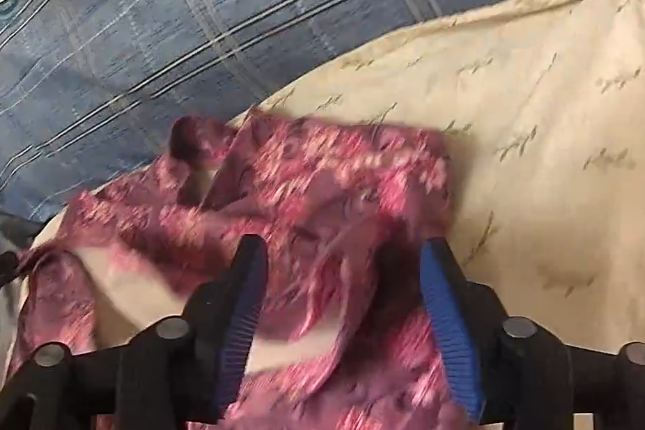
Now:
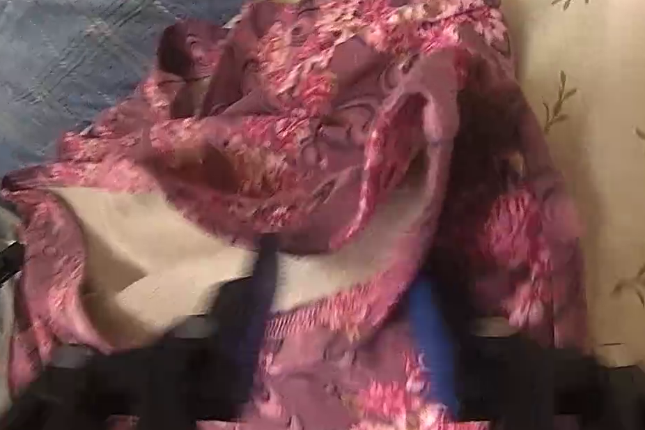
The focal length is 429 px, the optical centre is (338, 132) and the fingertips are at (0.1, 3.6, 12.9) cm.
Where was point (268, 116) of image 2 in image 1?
[258, 220]
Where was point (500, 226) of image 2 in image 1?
[409, 335]
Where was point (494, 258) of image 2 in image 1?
[405, 355]
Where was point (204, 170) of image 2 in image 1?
[202, 255]
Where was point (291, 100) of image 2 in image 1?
[275, 212]
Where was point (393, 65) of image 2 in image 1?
[356, 197]
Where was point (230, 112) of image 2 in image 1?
[228, 211]
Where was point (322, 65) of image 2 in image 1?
[301, 190]
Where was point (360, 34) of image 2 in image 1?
[331, 172]
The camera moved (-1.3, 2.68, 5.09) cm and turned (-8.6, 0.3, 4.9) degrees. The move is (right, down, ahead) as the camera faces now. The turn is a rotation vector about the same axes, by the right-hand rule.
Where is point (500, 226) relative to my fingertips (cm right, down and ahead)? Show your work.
Same point in image 1: (409, 335)
Lens distortion: significant, but it mostly cancels in the depth
Corrected for the turn = (409, 335) rotated by (8.6, -0.3, -4.9) degrees = (416, 255)
Disparity in x = 416 − 500 = -84 px
Pixels from centre = 416 − 338 = 78 px
Depth = (focal length × move right − pixels from centre × move ahead) / disparity = (429 × (-1.3) − 78 × 5.09) / (-84) = (-557.7 − 397.02) / (-84) = -954.72 / (-84) = 11.4 cm
Right of the camera ≈ 4.6 cm
Down from the camera ≈ 2.7 cm
Offset = (right, down, depth) − fingertips = (4.6, 2.7, 11.4) − (0.1, 3.6, 12.9) = (4.5, -0.9, -1.5) cm
If I closed now, would that point be between the fingertips? maybe
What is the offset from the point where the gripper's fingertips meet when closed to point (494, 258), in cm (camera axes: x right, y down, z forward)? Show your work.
Same point in image 1: (405, 355)
Lens distortion: significant, but it mostly cancels in the depth
Corrected for the turn = (405, 355) rotated by (8.6, -0.3, -4.9) degrees = (414, 273)
Disparity in x = 414 − 494 = -80 px
Pixels from centre = 414 − 338 = 76 px
Depth = (focal length × move right − pixels from centre × move ahead) / disparity = (429 × (-1.3) − 76 × 5.09) / (-80) = (-557.7 − 386.84) / (-80) = -944.54 / (-80) = 11.8 cm
Right of the camera ≈ 4.6 cm
Down from the camera ≈ 3.8 cm
Offset = (right, down, depth) − fingertips = (4.6, 3.8, 11.8) − (0.1, 3.6, 12.9) = (4.5, 0.2, -1.1) cm
If I closed now, would that point be between the fingertips? maybe
